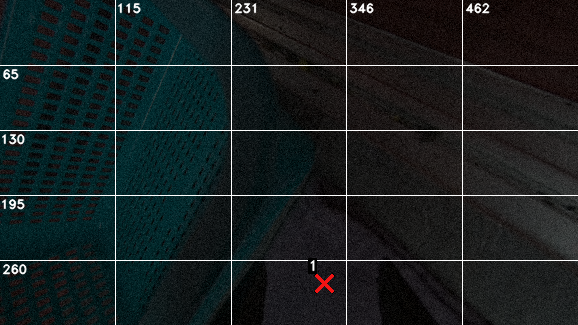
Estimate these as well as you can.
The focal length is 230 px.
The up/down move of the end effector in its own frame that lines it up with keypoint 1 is 6.2 centimeters down.
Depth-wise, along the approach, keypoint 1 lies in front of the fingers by 3.7 centimeters.
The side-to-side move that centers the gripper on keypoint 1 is 0.6 centimeters to the right.
